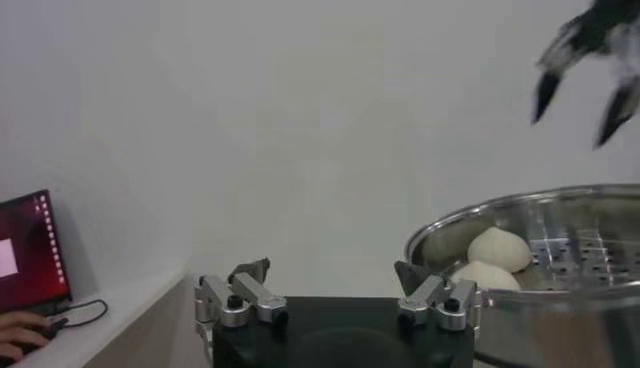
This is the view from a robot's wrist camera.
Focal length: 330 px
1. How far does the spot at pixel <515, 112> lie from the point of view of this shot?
~65.5 cm
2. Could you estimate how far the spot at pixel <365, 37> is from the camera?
~64.8 cm
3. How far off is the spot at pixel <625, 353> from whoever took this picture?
~23.2 cm
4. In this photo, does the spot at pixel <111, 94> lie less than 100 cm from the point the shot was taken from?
yes
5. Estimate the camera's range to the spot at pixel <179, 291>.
~72.8 cm
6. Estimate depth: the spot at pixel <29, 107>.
~69.8 cm
